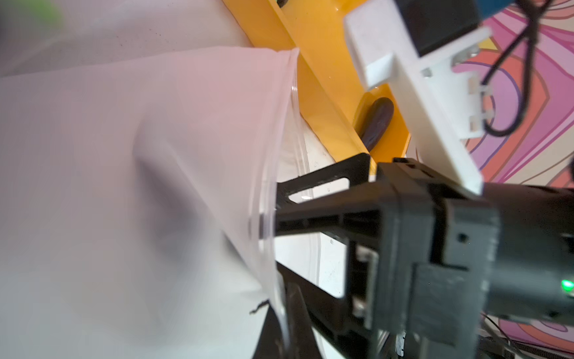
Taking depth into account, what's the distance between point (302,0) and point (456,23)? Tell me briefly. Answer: Best guess: 32.1 cm.
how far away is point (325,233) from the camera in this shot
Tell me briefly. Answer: 10.9 cm from the camera.
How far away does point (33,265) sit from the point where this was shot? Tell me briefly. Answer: 13.8 cm or so.
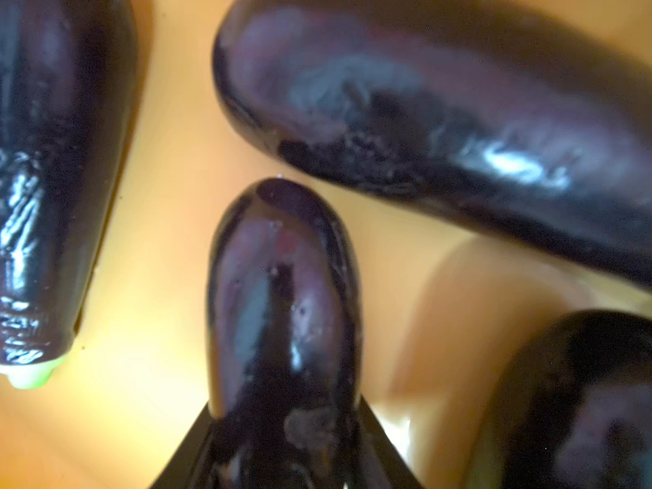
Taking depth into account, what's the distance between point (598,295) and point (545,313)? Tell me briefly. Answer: Best guess: 1.2 cm.
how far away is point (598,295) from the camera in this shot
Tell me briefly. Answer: 8.5 cm from the camera.
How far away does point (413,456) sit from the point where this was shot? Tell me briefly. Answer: 9.9 cm or so.
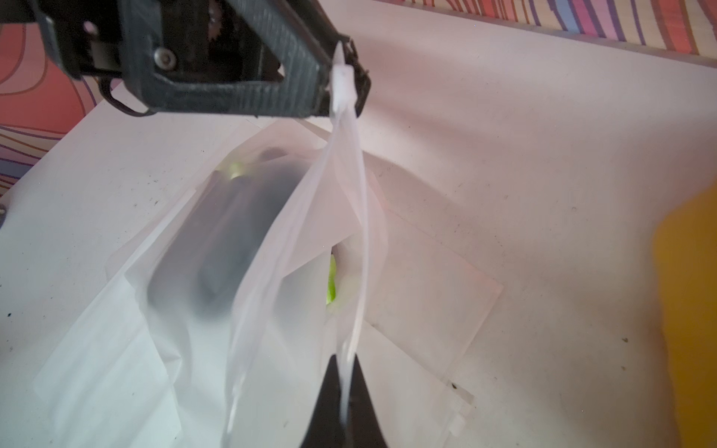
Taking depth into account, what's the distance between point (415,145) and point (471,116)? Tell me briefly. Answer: Best guess: 6.5 cm.
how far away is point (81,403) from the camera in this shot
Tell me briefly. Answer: 24.2 cm from the camera.
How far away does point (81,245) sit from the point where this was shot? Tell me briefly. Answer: 32.6 cm or so.
